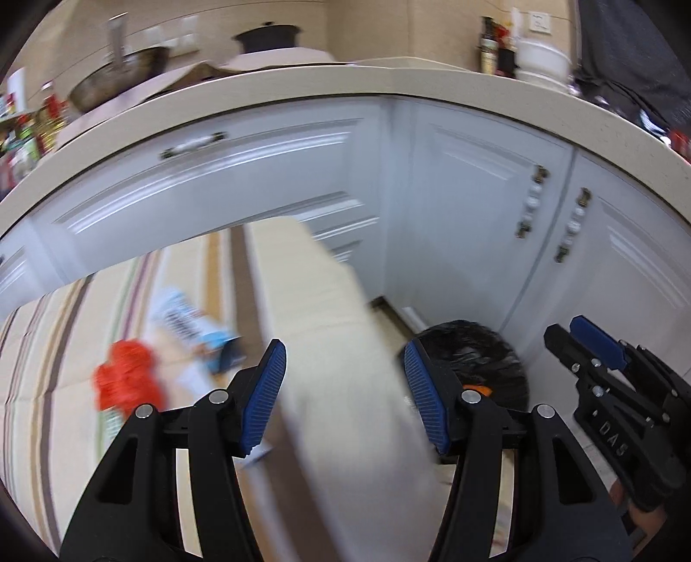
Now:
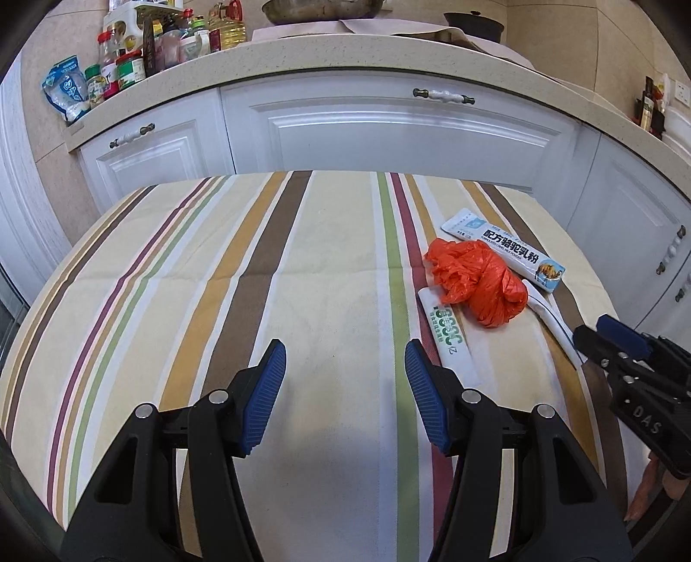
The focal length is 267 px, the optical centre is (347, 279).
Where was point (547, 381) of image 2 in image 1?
hidden
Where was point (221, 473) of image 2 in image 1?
on the gripper
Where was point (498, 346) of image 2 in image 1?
hidden
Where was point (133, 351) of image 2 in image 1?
out of view
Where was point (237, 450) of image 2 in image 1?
on the gripper
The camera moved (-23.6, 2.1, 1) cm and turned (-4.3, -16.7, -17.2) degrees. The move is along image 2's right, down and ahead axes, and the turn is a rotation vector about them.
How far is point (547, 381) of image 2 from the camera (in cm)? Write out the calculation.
Match in image 1: hidden, so can't triangulate
Estimated depth ≈ 14.2 cm
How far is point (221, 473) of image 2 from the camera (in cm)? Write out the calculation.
Match in image 1: it moves with the camera, so can't triangulate
Estimated depth ≈ 4.6 cm
